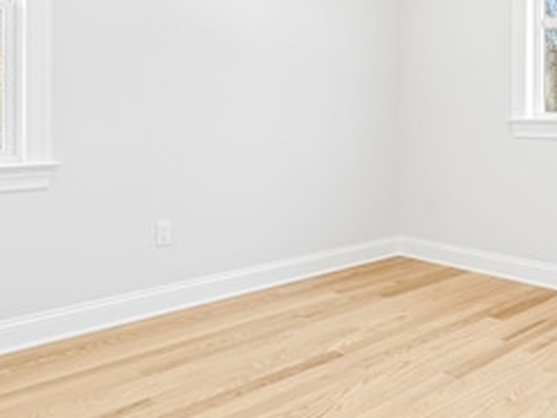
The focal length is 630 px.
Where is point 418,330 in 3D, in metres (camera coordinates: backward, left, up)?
(-3.08, -0.69, -0.58)

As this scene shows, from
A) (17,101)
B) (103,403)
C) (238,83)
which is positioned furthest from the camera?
(238,83)

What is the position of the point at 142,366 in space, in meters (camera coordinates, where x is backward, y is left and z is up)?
(-2.93, 0.51, -0.62)

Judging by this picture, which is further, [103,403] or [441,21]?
[441,21]

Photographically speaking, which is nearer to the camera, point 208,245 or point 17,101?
point 17,101

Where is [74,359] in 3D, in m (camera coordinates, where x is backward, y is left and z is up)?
(-3.07, 0.80, -0.60)

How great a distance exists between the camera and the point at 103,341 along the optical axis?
10.7 feet

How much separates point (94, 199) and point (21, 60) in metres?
0.72

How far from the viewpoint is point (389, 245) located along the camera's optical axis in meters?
4.58

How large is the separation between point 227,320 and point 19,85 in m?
1.46

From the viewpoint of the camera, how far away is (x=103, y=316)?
345cm

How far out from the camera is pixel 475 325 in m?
3.08

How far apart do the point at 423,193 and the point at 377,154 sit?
425 mm

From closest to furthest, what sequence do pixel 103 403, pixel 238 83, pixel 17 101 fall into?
pixel 103 403
pixel 17 101
pixel 238 83

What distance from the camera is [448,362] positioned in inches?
105

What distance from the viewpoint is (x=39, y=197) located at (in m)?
3.23

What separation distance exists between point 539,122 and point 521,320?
121cm

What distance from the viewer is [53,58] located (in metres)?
3.17

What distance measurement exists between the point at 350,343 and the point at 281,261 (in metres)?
1.15

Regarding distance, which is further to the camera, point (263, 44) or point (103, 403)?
point (263, 44)

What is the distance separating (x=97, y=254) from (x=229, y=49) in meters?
1.27

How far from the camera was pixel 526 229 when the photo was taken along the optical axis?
373 centimetres

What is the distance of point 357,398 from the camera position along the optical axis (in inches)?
95.5
